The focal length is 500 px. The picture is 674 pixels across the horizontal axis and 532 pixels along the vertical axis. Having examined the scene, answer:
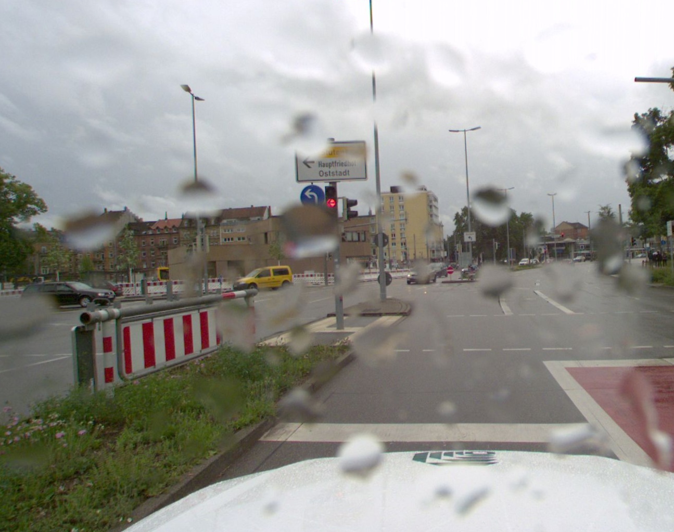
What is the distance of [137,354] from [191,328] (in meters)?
1.08

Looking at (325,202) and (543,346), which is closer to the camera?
(543,346)

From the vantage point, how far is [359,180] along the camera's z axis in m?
12.4

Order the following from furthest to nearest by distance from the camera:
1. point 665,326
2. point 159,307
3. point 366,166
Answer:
1. point 366,166
2. point 665,326
3. point 159,307

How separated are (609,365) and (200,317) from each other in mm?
5701

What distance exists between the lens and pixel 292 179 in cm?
1280

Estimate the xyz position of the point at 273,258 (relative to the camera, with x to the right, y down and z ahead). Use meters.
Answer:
(-6.50, -0.87, 60.48)

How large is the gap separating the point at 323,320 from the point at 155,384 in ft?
30.2

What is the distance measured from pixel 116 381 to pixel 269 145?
7.67 m

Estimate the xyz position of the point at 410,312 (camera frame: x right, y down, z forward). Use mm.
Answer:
(2430, 1439, 15824)

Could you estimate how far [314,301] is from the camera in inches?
909

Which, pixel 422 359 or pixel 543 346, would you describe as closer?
pixel 422 359

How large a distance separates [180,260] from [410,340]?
168 ft

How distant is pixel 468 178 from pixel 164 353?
3607 cm

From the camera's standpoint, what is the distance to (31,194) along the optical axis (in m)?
88.6

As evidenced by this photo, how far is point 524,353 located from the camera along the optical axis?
7.96 metres

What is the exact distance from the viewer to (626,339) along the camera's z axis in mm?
8706

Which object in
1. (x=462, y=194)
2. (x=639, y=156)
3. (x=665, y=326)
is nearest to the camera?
(x=665, y=326)

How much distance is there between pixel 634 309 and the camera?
1360 centimetres

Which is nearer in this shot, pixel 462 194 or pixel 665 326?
pixel 665 326

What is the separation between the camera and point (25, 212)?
3539 inches

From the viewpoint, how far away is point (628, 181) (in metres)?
49.3

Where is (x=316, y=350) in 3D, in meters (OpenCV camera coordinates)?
(-0.26, 1.42, 8.94)
